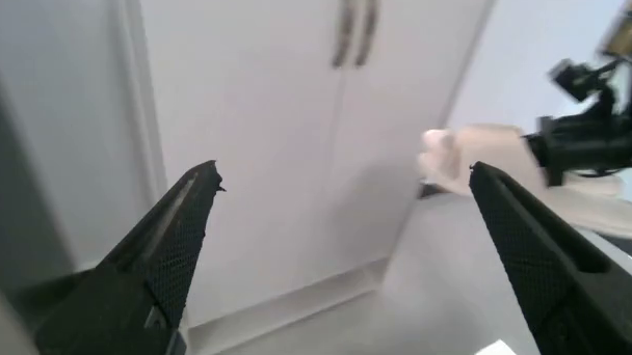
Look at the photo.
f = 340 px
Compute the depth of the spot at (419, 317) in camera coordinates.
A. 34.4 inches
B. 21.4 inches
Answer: A
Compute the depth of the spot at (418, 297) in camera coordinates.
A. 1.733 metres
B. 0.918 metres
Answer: B
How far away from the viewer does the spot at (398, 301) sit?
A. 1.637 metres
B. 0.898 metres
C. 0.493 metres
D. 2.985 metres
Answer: B
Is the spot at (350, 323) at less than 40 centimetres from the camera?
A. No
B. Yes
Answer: A
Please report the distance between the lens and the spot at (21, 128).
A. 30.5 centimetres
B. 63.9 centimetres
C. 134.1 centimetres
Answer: B
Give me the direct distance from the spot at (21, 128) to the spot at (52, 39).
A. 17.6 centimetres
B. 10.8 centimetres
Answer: A
